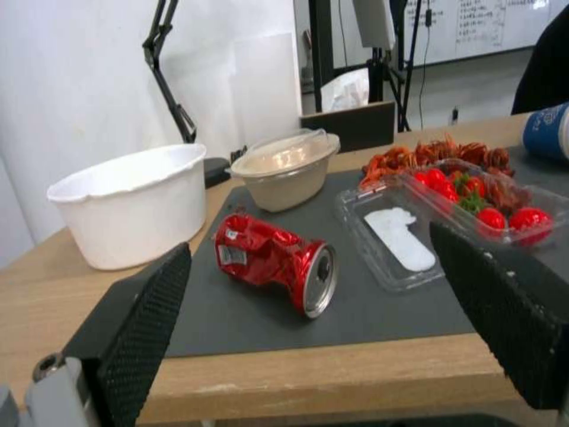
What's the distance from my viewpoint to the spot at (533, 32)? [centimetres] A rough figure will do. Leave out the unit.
231
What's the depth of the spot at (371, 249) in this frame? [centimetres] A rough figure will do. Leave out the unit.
33
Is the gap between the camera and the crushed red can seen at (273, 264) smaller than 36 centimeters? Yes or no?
Yes.
